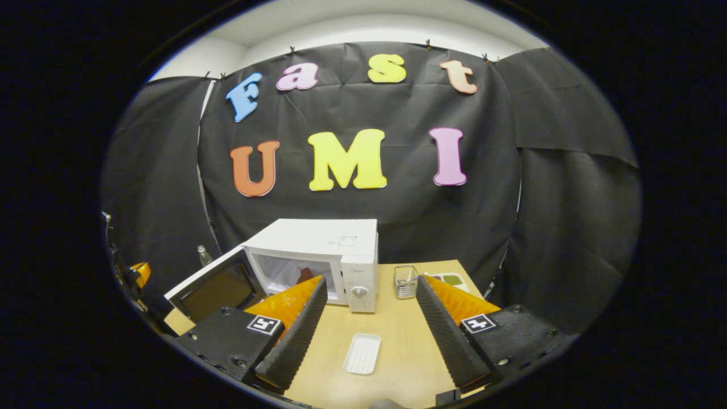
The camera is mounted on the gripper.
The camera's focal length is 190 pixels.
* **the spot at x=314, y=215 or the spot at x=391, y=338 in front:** spot at x=391, y=338
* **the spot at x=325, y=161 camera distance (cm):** 81.6
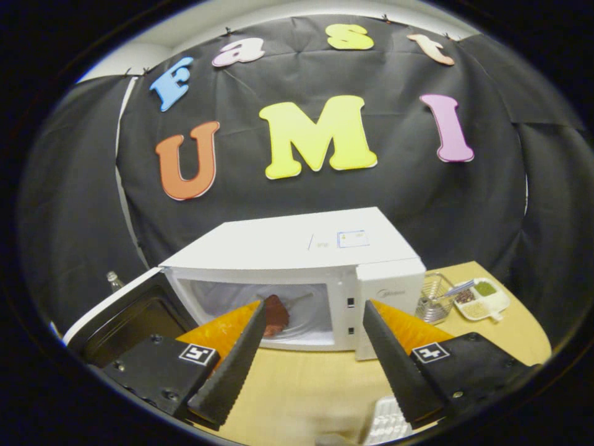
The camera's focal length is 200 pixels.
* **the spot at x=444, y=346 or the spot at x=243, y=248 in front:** spot at x=444, y=346
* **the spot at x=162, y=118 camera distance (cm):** 64.2
